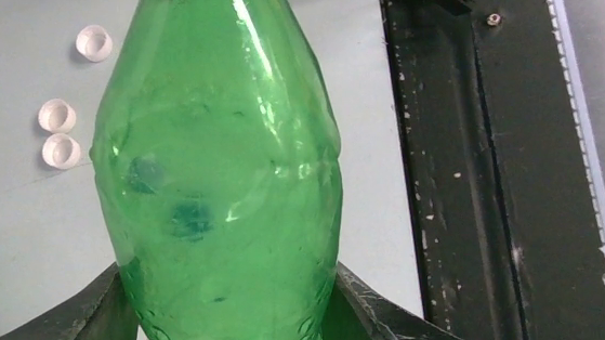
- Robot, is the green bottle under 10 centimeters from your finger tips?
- Yes.
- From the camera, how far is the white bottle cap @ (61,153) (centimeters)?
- 42.3 centimeters.
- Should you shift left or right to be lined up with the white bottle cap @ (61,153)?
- Left.
